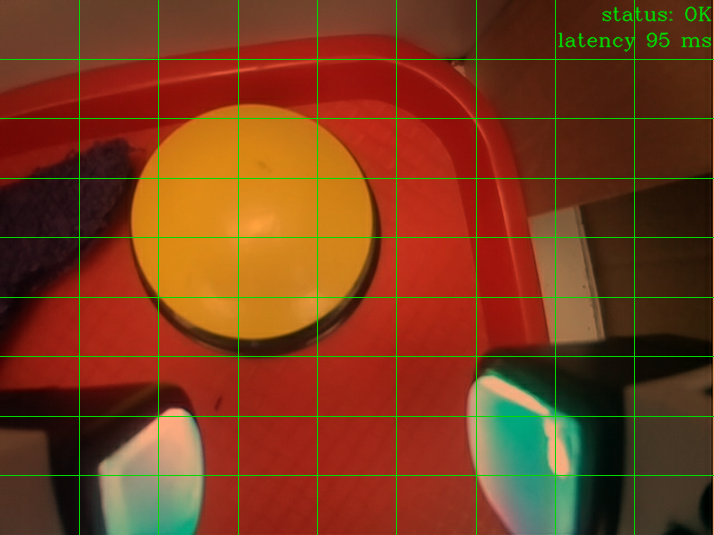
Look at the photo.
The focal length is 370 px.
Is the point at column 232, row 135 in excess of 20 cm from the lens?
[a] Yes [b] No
[b]
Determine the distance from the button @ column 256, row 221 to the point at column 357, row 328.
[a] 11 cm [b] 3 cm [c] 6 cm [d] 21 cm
[c]
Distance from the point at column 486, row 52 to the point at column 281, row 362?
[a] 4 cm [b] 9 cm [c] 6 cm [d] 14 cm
[d]
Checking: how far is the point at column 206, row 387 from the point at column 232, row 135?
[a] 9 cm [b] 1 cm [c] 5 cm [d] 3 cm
[a]
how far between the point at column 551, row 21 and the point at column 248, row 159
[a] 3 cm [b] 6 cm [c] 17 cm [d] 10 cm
[d]
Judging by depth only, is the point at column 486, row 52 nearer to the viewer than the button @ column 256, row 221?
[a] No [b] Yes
[a]
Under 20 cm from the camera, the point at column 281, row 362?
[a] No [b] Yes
[b]
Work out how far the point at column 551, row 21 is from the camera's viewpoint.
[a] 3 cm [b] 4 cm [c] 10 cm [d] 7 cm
[c]
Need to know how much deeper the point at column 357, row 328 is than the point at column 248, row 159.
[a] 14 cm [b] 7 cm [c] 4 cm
[c]
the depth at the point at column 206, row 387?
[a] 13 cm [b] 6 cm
[a]
